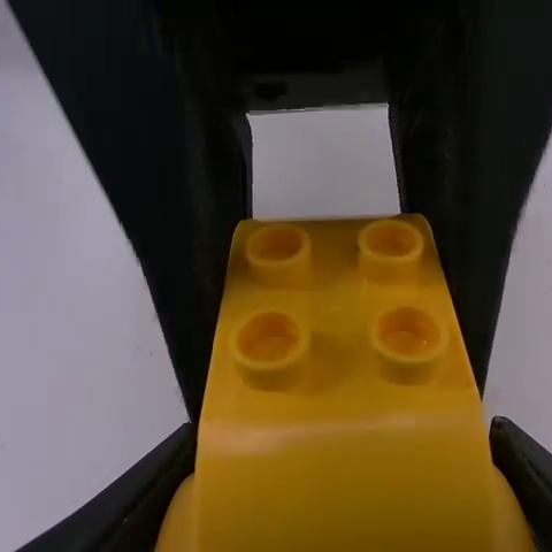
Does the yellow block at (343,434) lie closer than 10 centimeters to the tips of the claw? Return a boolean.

true

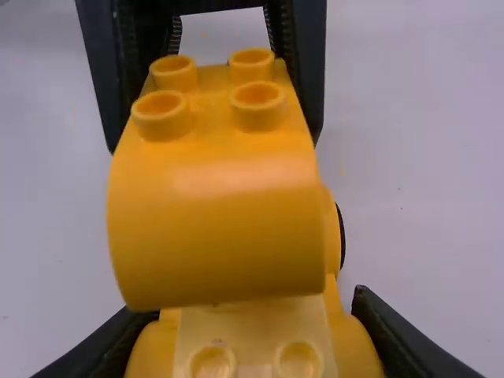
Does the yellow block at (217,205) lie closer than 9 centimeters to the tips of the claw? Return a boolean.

true

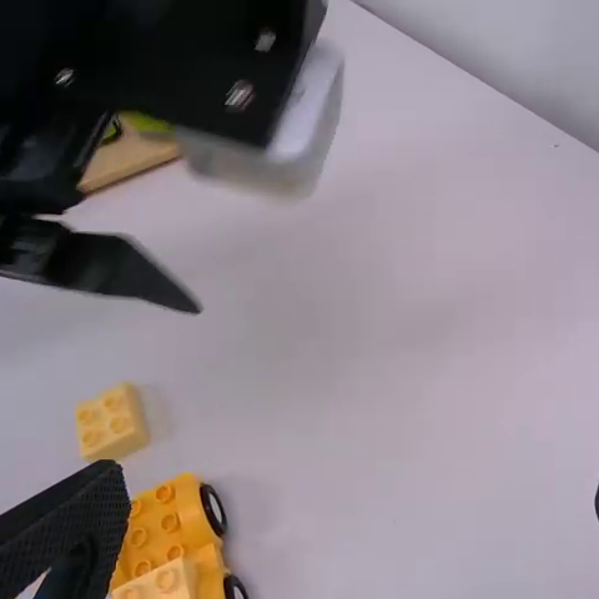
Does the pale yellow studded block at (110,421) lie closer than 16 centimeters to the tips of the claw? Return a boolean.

false

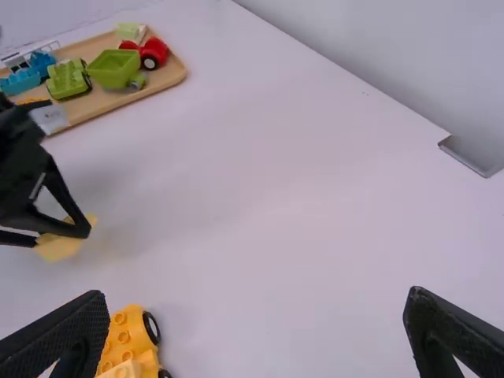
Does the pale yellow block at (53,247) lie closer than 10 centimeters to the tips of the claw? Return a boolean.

false

